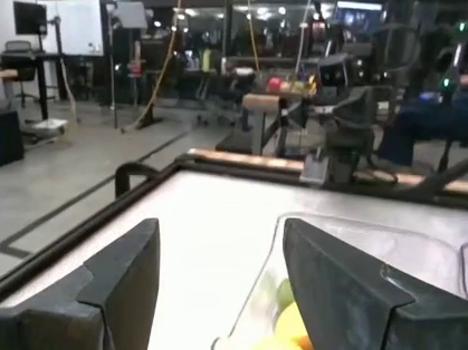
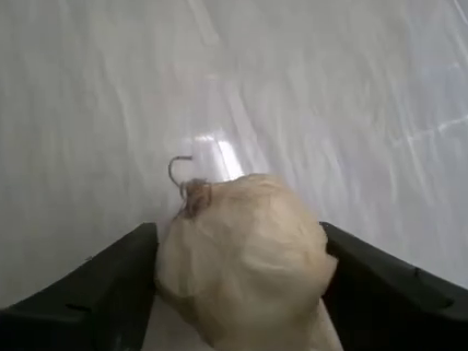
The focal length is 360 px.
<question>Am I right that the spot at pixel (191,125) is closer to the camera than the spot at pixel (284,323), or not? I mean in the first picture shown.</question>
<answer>nope</answer>
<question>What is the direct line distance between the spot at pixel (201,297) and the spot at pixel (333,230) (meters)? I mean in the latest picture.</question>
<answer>Somewhere around 0.04 meters.</answer>
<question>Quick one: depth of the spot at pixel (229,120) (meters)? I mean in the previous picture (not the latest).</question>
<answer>Around 5.20 meters.</answer>
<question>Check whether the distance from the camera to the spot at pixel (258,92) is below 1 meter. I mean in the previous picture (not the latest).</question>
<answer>nope</answer>
